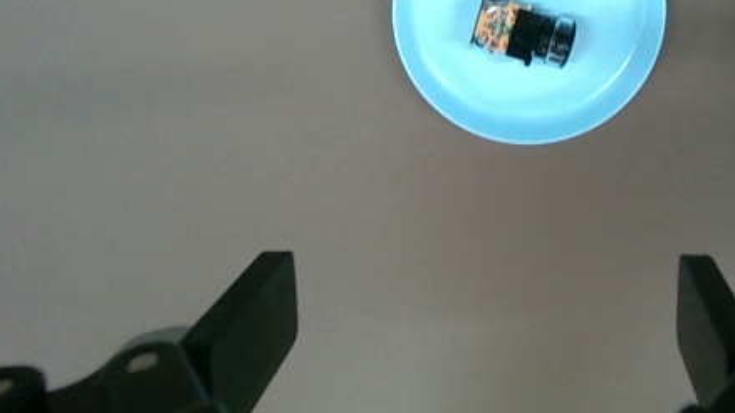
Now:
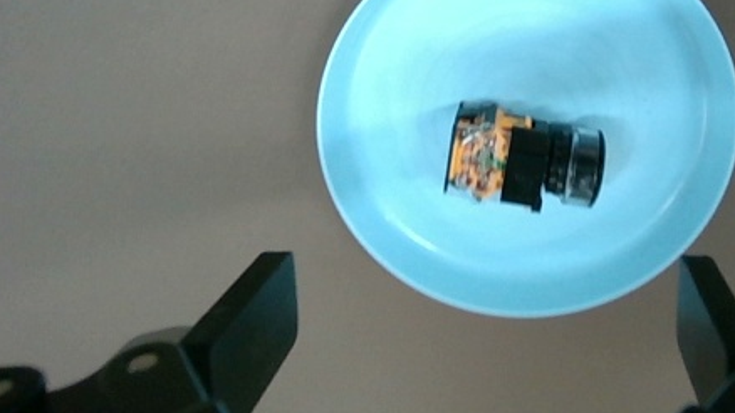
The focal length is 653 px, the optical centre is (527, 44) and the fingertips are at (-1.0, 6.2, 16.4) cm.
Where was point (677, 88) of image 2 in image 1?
[627, 0]
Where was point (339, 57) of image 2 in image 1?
out of view
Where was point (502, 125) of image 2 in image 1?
[512, 6]
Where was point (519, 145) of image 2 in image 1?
[522, 19]
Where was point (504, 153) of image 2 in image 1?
[512, 23]
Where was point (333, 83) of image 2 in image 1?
out of view
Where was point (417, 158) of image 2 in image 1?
[452, 27]
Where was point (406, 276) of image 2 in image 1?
[439, 107]
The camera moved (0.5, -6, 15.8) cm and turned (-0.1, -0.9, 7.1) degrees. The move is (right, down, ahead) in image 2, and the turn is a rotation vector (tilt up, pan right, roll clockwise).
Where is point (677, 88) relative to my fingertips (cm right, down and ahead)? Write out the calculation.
Same point in image 1: (627, 0)
Lens distortion: small
With the camera's turn undone = (627, 0) rotated by (0.1, 0.9, -7.1) degrees = (631, -14)
Parallax in y = -14 - 88 = -102 px
Pixels from centre = -14 - 44 = -58 px
Depth = (focal length × move down - pixels from centre × move ahead) / parallax = (653 × (-6) - (-58) × 15.8) / (-102) = (-3918 - (-916.4)) / (-102) = -3001.6 / (-102) = 29.4 cm
Right of the camera = (x - centre x) × depth / focal length = (677 - 527) × 29.4 / 653 = 6.8 cm
Down from the camera = (y - centre y) × depth / focal length = (88 - 44) × 29.4 / 653 = 2.0 cm
Offset = (right, down, depth) - fingertips = (6.8, 2.0, 29.4) - (-1.0, 6.2, 16.4) = (7.8, -4.2, 13.0) cm
If I closed now, would that point be between the fingertips? no
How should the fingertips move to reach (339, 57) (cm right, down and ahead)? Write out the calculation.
Same point in image 1: out of view, so can't triangulate
Estimated depth ≈ 27.6 cm
Right of the camera = (x - centre x) × depth / focal length = (339 - 527) × 27.6 / 653 = -7.9 cm
Down from the camera = (y - centre y) × depth / focal length = (57 - 44) × 27.6 / 653 = 0.5 cm
Offset = (right, down, depth) - fingertips = (-7.9, 0.5, 27.6) - (-1.0, 6.2, 16.4) = (-6.9, -5.7, 11.2) cm
If I closed now, would that point be between the fingertips? no
